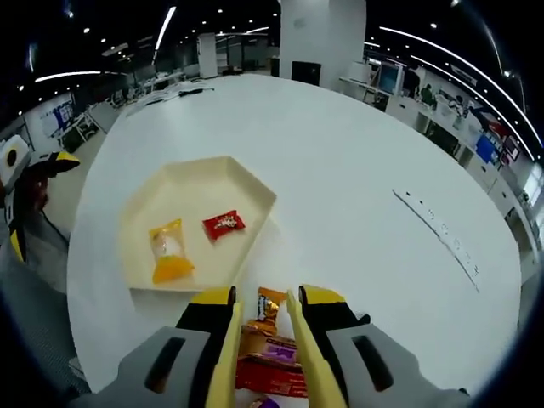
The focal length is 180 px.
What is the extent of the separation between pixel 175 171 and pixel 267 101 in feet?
1.618

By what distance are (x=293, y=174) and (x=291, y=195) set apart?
4.8 centimetres

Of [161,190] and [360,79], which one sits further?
[360,79]

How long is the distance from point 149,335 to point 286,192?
10.11 inches

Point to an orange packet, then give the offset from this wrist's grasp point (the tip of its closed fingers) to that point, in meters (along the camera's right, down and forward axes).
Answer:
[270,306], offset (-0.009, 0.035, 0.021)

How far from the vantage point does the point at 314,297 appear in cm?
8.8

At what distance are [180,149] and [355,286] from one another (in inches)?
16.02

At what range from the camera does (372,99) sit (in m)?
2.413

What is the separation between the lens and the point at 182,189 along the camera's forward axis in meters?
0.255

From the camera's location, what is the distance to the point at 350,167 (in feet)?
1.011

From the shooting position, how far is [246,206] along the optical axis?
0.231m

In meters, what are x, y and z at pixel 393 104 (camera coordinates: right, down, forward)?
(1.411, -1.170, 1.410)

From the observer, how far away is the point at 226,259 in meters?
0.182

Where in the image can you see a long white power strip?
(438, 238)

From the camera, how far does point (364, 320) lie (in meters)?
0.132

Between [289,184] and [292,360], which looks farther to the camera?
[289,184]

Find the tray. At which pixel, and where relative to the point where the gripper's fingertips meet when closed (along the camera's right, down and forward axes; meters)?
[246,183], offset (-0.040, -0.089, 0.111)

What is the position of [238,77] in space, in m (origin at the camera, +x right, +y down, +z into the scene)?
(-0.238, -1.037, 1.138)

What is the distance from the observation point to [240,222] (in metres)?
0.208

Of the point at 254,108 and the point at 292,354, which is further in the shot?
the point at 254,108
